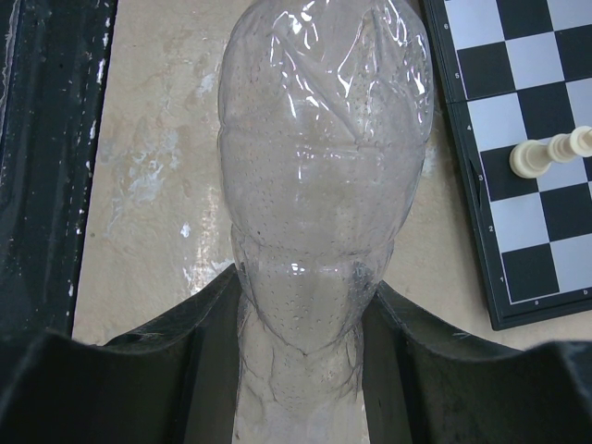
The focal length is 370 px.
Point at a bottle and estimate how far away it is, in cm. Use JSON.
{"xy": [326, 101], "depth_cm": 7.6}
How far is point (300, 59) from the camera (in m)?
0.075
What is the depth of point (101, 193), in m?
0.260
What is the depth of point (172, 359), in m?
0.063
